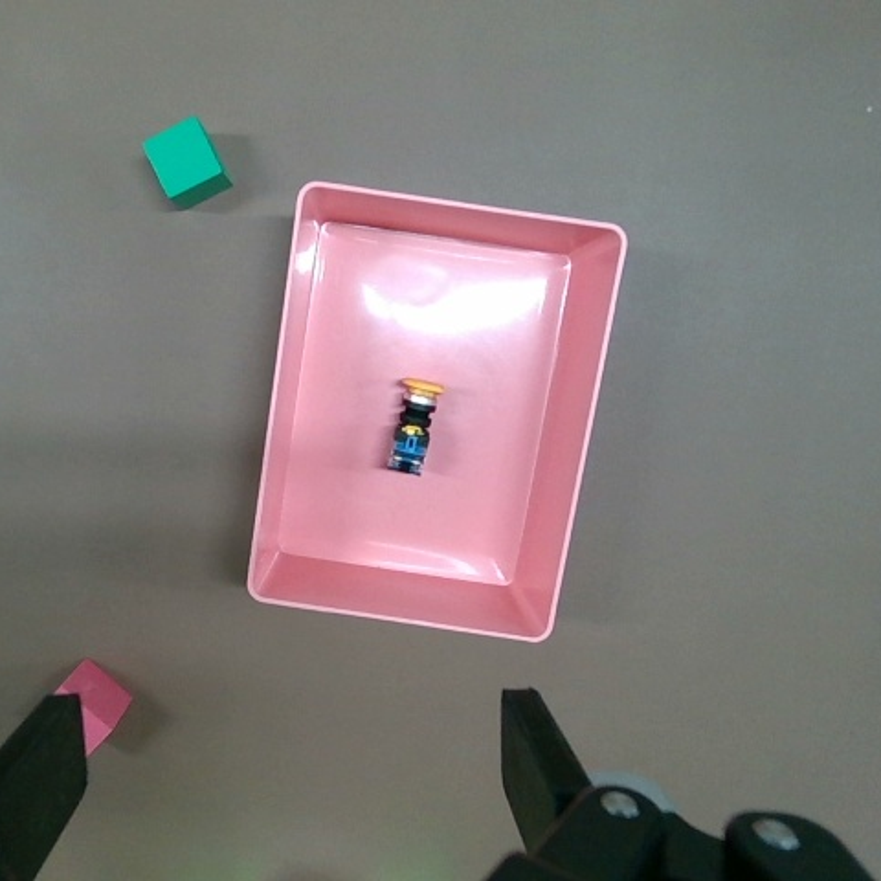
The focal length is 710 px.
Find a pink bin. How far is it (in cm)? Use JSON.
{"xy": [479, 301], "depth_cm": 61.3}
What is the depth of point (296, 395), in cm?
63.2
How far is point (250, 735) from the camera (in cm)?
68.3
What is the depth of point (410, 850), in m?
0.693
